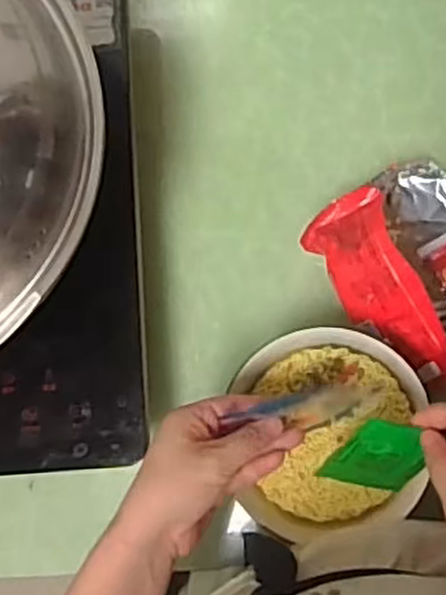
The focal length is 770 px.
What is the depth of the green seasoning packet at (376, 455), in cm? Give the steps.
Edge pixels: (334, 451), (423, 468)
True span ~ 5.8 cm
Span in pixels = sqrt((423 - 334)**2 + (468 - 451)**2) = 91 px
Depth = focal length * true span / span in pixels = 770 * 5.8 / 91 = 49.1 cm
